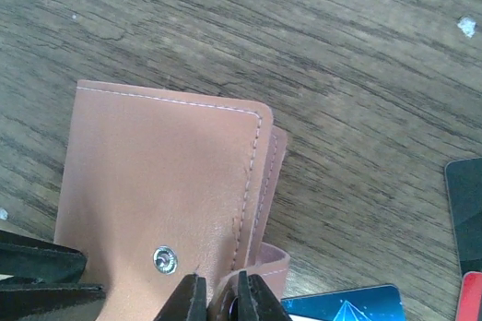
Give the along-axis distance from the fingertip plane to the card holder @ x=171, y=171. Roughly is fine.
=> 1 inch
Which direction, left or right, aligns the end effector with the card holder?
=> left
What up/down adjustment of the end effector, in its own frame, centers it on the card holder? Roughly is fine.
=> up 1 inch
